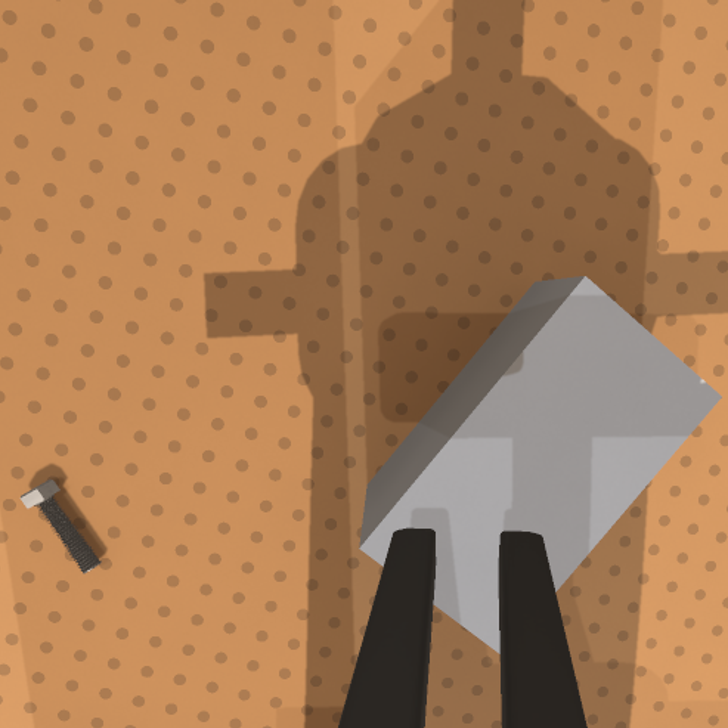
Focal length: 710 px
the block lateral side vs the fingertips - Right
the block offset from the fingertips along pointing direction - 0.023 m
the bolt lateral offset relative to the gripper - 0.097 m to the left
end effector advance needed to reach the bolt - 0.036 m
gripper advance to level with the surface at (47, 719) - 0.016 m
